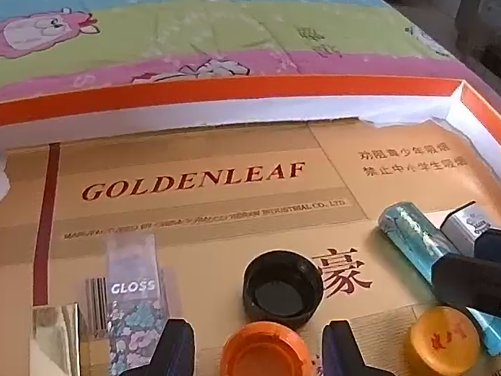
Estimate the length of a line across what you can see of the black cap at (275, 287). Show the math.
Physical size: about 3.1 cm
Edges: (243, 281), (323, 296)
Size in the image = sqrt((323 - 243)^2 + (296 - 281)^2) = 81 px
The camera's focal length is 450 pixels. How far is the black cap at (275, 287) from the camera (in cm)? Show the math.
Depth = focal length * physical size / size in the image = 450 * 3.1 / 81 = 17.2 cm
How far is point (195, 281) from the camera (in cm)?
17.6
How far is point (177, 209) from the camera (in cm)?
20.4
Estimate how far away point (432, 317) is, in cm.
16.3
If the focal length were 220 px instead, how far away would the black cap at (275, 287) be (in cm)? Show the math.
Depth = focal length * physical size / size in the image = 220 * 3.1 / 81 = 8.4 cm
